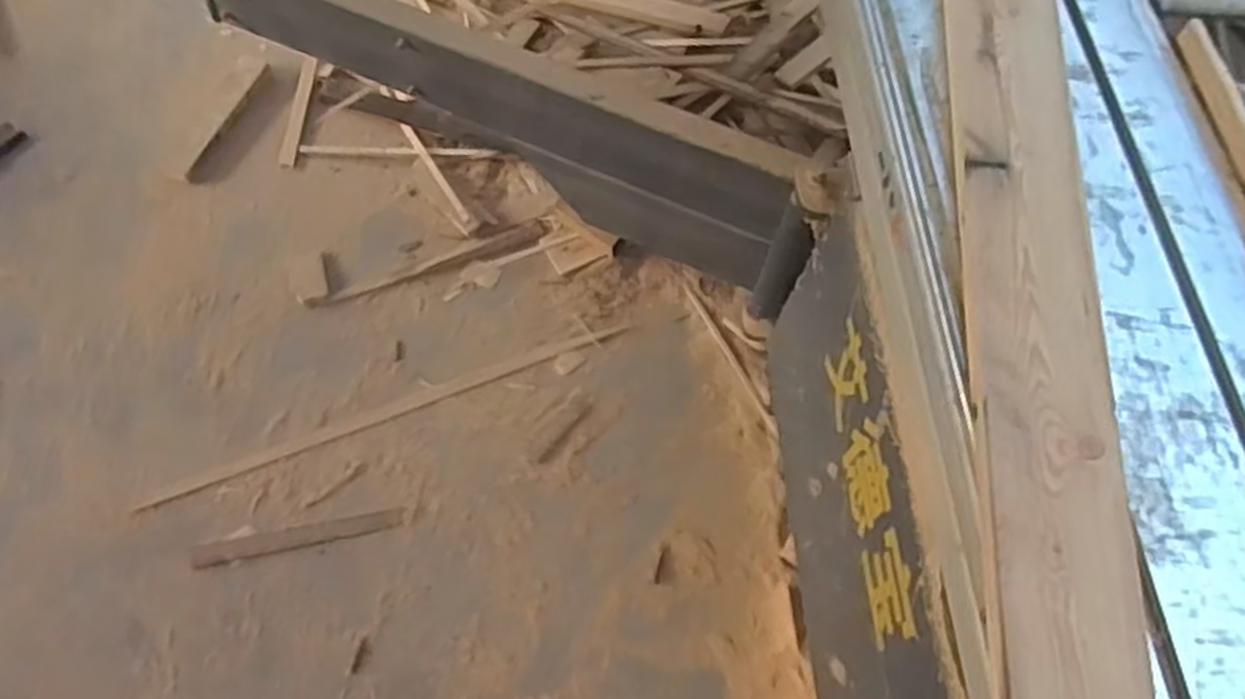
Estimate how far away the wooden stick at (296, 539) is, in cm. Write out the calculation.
Opposite edges: (190, 558), (402, 516)
Real size: about 38.9 cm
Size in pixels = sqrt((402 - 190)^2 + (558 - 516)^2) = 216 px
Focal length: about 850 px
Depth = focal length * real size / size in pixels = 850 * 38.9 / 216 = 153.1 cm
